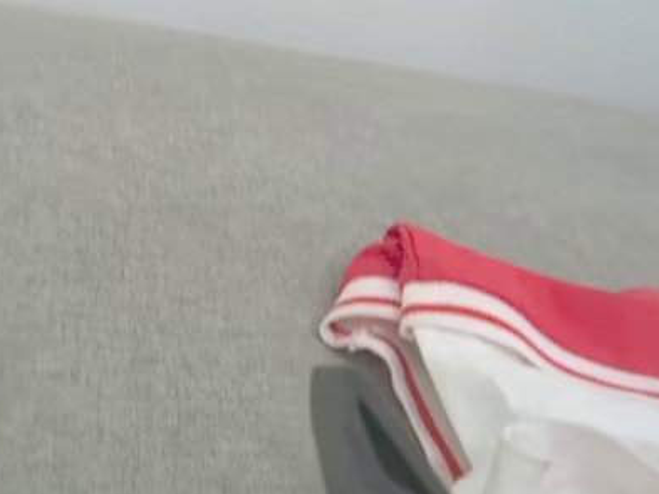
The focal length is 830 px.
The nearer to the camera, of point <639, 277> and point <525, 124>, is point <639, 277>.
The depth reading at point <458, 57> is 662 mm.
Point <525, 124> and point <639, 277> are 107 mm apart.
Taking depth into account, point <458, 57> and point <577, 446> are 505 mm apart.
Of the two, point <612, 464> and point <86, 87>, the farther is point <86, 87>.
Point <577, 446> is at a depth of 195 mm.
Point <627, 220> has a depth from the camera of 346 mm.
